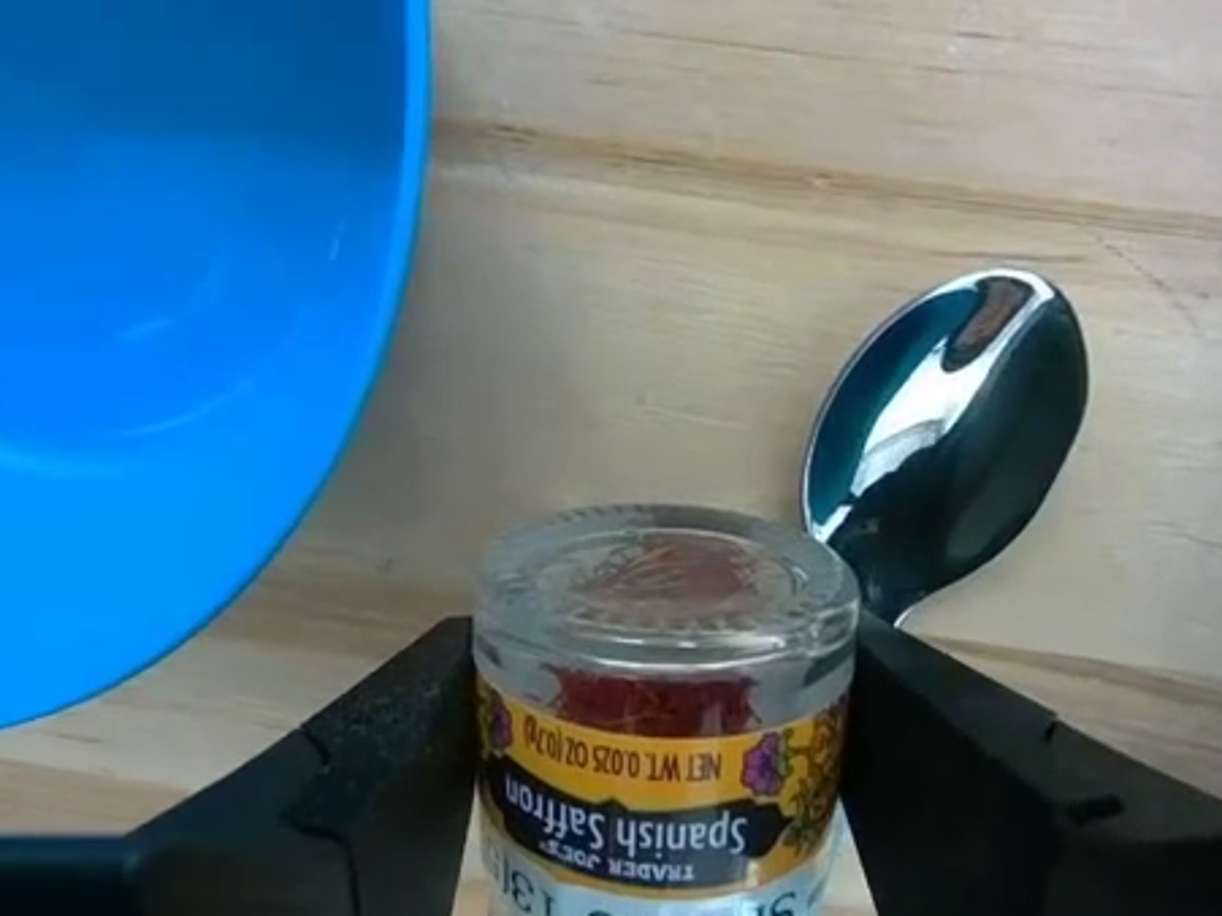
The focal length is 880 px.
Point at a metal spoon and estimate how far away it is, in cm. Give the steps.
Location: (949, 448)
Edges: (873, 331), (1024, 527)
Span in pixels = √((1024 - 873)² + (527 - 331)²) = 247 px
Physical span ≈ 3.0 cm
Distance from the camera = focal length · physical span / span in pixels = 880 · 3.0 / 247 = 10.7 cm
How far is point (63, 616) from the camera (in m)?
0.089
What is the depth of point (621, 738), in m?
0.076
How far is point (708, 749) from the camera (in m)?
0.076
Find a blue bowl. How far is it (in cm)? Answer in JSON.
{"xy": [17, 326], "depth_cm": 11.4}
